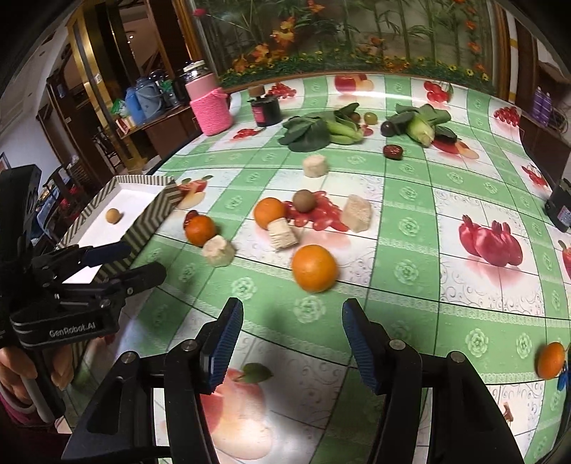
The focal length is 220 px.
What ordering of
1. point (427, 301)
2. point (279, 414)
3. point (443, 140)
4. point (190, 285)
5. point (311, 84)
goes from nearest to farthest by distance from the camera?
point (279, 414)
point (427, 301)
point (190, 285)
point (443, 140)
point (311, 84)

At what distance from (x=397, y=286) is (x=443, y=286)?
4.1cm

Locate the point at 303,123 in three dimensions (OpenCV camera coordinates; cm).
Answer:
(2.0, -19.4, 31.1)

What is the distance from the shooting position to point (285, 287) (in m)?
0.170

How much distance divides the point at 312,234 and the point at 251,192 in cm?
10.6

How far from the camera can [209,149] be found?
1.268ft

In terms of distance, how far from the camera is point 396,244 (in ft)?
0.568

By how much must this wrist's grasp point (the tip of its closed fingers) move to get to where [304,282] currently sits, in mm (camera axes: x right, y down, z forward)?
(8, -11, 19)

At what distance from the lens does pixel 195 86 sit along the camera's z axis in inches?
13.51

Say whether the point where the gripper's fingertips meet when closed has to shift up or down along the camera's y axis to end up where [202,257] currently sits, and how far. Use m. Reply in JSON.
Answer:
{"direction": "up", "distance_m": 0.025}

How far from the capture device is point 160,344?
0.152 meters

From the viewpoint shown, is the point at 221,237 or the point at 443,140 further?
the point at 443,140

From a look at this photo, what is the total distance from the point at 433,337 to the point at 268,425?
0.126 metres

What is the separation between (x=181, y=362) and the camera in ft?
0.204

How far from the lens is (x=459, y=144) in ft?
0.859

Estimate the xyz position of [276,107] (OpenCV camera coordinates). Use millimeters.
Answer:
(-29, -278, 378)

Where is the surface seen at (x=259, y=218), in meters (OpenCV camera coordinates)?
(-0.030, -0.025, 0.201)

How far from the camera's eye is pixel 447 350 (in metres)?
0.111

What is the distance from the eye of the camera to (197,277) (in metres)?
0.193

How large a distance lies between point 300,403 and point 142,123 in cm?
191.5

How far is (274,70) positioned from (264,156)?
1073mm

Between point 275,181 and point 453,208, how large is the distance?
20.9 centimetres

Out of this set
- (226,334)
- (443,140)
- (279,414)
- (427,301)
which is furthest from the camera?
(443,140)

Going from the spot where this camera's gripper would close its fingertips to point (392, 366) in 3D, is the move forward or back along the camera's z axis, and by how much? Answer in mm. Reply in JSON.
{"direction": "back", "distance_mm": 66}

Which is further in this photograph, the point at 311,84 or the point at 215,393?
the point at 311,84

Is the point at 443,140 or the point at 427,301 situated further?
the point at 443,140

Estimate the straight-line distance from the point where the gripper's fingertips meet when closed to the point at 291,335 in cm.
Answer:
3.0
